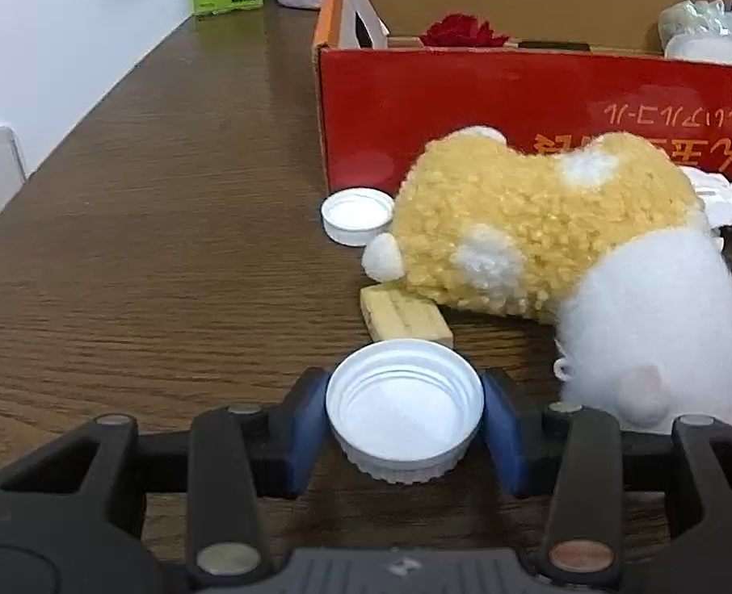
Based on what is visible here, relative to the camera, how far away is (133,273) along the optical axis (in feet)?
0.77

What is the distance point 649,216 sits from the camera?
16.0cm

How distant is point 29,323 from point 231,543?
0.19 m

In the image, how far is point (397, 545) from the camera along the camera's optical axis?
14.5 cm

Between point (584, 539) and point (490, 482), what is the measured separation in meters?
0.10

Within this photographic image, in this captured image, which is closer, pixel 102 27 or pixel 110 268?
pixel 110 268

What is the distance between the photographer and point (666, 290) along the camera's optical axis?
0.469 ft

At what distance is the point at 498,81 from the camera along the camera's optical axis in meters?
0.22

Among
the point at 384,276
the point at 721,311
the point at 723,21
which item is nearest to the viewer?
the point at 721,311

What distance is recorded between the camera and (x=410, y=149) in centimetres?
24.2

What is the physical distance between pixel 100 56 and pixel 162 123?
45.2 cm

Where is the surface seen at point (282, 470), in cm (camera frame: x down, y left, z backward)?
(3.1, 1.5, -10.6)

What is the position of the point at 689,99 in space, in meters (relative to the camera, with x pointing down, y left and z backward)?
(-0.082, -0.138, -0.221)

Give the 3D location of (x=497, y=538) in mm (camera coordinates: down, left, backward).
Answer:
(63, -33, -145)

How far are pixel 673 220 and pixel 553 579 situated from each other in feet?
0.43

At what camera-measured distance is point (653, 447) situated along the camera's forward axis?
0.10m

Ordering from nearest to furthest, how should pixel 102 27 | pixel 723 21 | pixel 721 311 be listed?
pixel 721 311, pixel 723 21, pixel 102 27

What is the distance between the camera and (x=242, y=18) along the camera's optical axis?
527 millimetres

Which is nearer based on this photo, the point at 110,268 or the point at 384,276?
the point at 384,276

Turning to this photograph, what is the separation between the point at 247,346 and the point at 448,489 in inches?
3.28

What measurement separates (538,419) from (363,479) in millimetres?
65

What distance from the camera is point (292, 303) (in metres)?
0.22

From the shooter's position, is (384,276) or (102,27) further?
(102,27)
